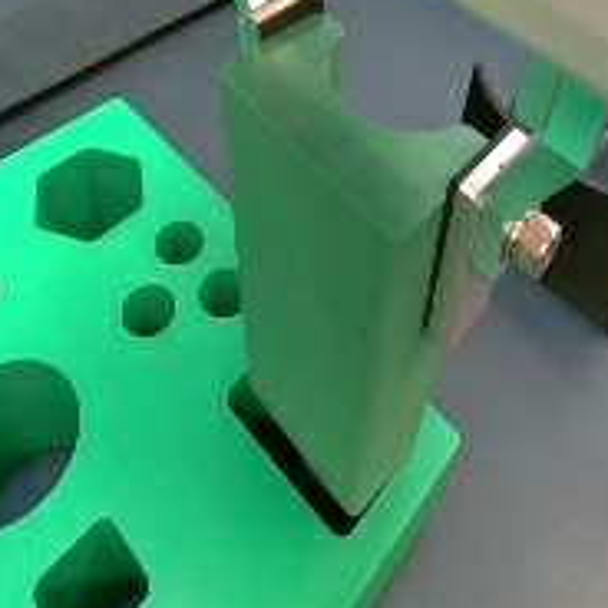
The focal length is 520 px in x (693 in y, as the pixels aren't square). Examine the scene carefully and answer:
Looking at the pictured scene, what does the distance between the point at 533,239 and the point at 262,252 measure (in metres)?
0.070

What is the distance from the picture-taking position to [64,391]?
0.206 metres

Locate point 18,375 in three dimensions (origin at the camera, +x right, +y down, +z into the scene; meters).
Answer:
(-0.110, 0.021, 0.204)

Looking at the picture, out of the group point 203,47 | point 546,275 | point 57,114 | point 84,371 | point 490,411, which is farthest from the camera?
point 203,47

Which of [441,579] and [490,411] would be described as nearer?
[441,579]

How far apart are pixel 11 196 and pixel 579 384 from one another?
0.948 feet

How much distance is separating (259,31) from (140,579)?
0.143 meters

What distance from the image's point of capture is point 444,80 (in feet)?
1.334

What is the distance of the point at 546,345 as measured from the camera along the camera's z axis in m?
0.276

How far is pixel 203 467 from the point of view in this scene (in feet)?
0.592

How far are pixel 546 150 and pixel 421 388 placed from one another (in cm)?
7.3

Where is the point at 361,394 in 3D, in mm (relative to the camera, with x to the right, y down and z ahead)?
(15, 17, 129)

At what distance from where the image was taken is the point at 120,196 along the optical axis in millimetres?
282

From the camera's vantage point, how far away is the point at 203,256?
232 mm

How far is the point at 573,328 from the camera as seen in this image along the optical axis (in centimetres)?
28.3

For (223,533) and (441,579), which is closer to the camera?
(223,533)

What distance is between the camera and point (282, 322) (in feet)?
0.482

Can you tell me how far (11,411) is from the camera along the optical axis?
213 millimetres

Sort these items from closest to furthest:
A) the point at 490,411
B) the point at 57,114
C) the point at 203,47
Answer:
the point at 490,411 → the point at 57,114 → the point at 203,47

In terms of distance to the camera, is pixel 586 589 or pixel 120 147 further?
pixel 120 147

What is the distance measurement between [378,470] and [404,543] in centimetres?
4.4

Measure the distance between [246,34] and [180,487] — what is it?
0.363 ft

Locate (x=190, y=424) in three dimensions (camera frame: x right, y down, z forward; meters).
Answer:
(-0.041, 0.033, 0.189)
